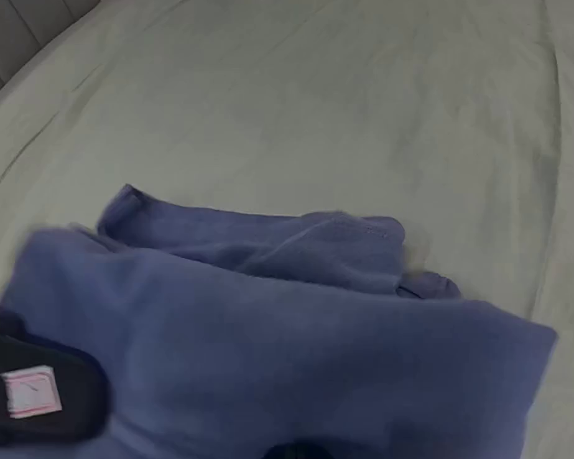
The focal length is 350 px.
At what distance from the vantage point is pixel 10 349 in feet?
0.357

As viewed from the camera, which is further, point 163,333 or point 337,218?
point 337,218

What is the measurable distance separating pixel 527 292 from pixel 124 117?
1.031 feet

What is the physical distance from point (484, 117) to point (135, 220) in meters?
0.211

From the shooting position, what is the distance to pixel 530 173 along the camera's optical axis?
16.0 centimetres

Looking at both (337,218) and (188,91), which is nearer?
(337,218)

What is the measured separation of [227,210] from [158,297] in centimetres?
7.2

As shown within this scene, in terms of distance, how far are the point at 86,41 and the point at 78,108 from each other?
0.334 m

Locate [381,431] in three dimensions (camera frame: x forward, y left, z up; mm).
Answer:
(96, -30, -63)

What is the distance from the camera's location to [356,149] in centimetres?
19.2

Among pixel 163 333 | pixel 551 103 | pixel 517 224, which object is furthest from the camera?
pixel 551 103

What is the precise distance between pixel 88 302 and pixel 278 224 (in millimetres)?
94

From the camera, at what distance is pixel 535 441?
0.091m

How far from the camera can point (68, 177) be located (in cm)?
25.6

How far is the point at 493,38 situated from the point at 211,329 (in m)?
0.315

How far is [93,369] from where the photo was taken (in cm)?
12.2

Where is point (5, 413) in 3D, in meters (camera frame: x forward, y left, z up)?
(0.096, 0.112, -0.065)

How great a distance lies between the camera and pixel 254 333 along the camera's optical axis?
0.375 ft

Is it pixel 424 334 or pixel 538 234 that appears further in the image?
pixel 538 234

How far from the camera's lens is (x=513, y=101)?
7.69 inches

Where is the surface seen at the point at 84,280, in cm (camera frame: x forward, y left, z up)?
(13.7, 8.8, -1.9)

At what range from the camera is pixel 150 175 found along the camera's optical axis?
0.731 ft

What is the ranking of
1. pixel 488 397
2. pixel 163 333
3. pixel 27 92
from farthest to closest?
1. pixel 27 92
2. pixel 163 333
3. pixel 488 397
